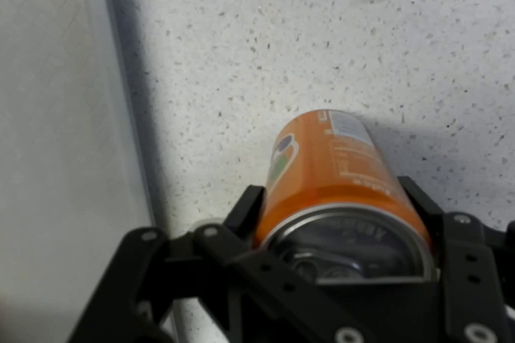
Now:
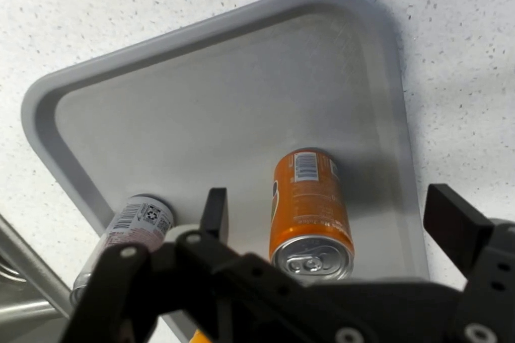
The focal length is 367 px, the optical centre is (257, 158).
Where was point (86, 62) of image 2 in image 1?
out of view
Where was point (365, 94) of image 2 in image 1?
[92, 63]
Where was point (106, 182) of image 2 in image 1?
out of view
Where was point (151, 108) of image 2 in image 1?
out of view
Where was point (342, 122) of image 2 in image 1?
[65, 99]
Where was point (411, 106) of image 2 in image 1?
[154, 98]
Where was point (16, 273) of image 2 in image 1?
out of view
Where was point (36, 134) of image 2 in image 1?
out of view
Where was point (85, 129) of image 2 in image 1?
out of view
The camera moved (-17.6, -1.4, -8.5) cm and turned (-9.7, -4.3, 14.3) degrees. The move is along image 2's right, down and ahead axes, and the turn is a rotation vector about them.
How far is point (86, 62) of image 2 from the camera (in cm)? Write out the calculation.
In image 1: out of view, so can't triangulate
Estimated depth ~ 27.4 cm
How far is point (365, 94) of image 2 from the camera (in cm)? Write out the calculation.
In image 1: (92, 63)
Lens distortion: small
Corrected for the turn = (92, 63) rotated by (9.7, 4.3, -14.3) degrees = (91, 40)
Shift in x = 91 - 365 = -274 px
Pixels from centre = 91 - 257 = -166 px
Depth = (focal length * move right - pixels from centre * move ahead) / shift = (367 * (-17.6) - (-166) * (-8.5)) / (-274) = (-6459.2 - 1411) / (-274) = -7870.2 / (-274) = 28.7 cm
